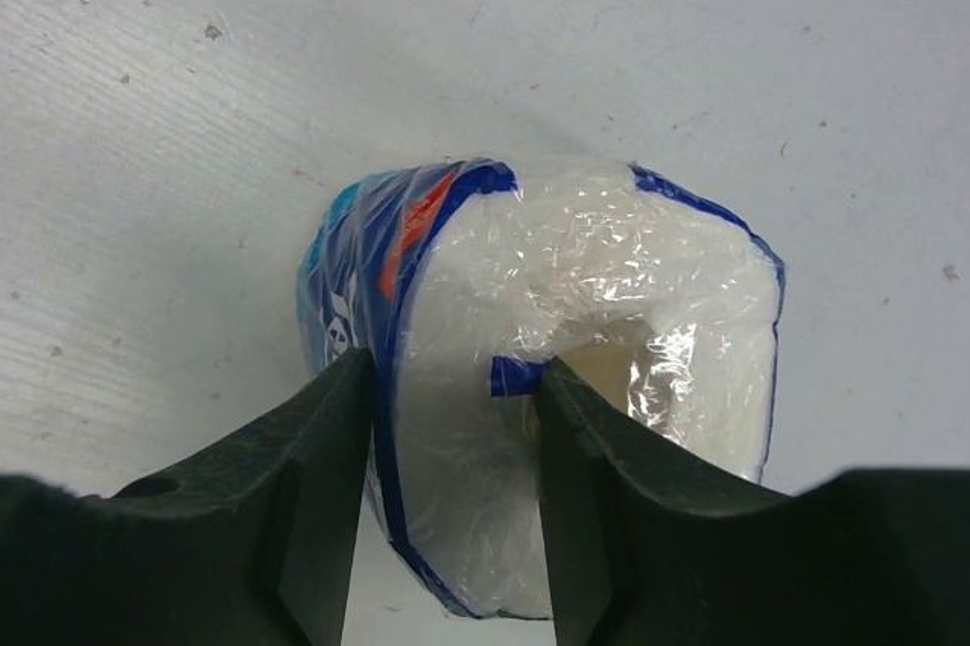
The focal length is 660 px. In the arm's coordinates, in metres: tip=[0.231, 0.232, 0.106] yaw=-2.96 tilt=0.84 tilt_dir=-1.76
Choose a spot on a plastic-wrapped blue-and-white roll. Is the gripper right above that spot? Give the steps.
Plastic-wrapped blue-and-white roll: at (487, 262)
Where the gripper would land: (448, 360)
Offset right in the picture ≈ 0.001 m
Offset up in the picture ≈ 0.023 m
Picture right, in the arm's axes = (cos(yaw), sin(yaw)) = (cos(-2.96), sin(-2.96)) = (-0.984, -0.181)
Picture up, in the arm's axes = (-sin(yaw), cos(yaw)) = (0.181, -0.984)
Move = offset right × picture right + offset up × picture up = 0.001 × (-0.984, -0.181) + 0.023 × (0.181, -0.984) = (0.003, -0.023) m
New position = tip + move = (0.231, 0.232) + (0.003, -0.023) = (0.234, 0.209) m
Length of the move = √(0.003² + (-0.023)²) = 0.023 m
Lined up (within 0.02 m)? 0.023 ≥ 0.02, so no
